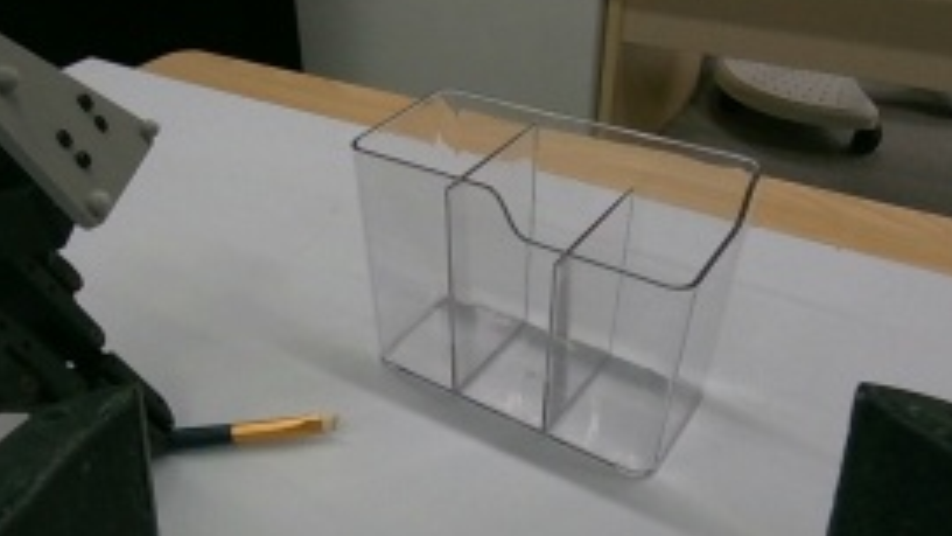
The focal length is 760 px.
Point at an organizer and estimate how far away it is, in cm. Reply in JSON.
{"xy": [551, 271], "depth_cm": 24.3}
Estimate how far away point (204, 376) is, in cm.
33.2
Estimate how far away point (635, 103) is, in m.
1.606
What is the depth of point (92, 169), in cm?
20.8
